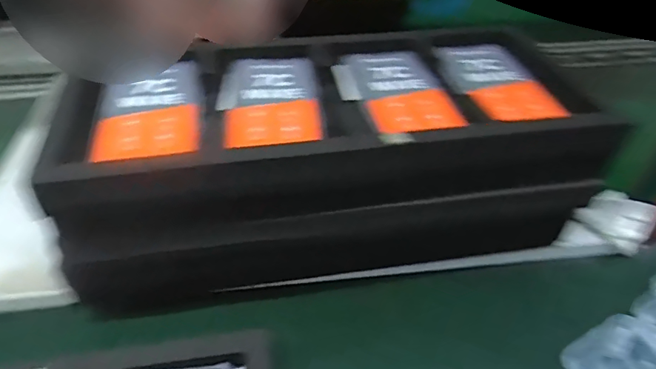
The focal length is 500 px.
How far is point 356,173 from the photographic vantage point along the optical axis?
39.7cm

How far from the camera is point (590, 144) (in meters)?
0.43

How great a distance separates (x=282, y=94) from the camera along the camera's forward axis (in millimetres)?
471

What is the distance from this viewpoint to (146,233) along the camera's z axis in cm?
39.5

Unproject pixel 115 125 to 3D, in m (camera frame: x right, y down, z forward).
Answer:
(-0.176, -0.049, 0.418)

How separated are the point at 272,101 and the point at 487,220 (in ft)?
0.75

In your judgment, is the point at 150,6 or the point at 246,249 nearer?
the point at 246,249

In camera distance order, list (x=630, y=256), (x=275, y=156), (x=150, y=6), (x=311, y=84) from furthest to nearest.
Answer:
(x=150, y=6) > (x=630, y=256) > (x=311, y=84) > (x=275, y=156)

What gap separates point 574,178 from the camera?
1.496 feet

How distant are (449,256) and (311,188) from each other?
19.1cm

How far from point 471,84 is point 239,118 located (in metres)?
0.23

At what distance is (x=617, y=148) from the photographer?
0.44 meters

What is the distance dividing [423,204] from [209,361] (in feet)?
0.74

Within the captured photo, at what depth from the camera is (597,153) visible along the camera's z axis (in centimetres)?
43.8

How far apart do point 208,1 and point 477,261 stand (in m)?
0.58

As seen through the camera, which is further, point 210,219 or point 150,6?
point 150,6

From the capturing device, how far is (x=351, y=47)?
0.54 m

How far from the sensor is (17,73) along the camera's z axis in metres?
0.86

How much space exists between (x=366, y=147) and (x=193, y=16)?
545mm

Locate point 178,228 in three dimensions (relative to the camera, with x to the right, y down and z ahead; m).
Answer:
(-0.118, 0.035, 0.398)

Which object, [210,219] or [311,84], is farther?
[311,84]

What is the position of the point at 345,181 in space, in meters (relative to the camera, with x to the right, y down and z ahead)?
(0.014, -0.002, 0.401)

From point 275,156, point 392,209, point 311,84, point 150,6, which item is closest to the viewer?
point 275,156
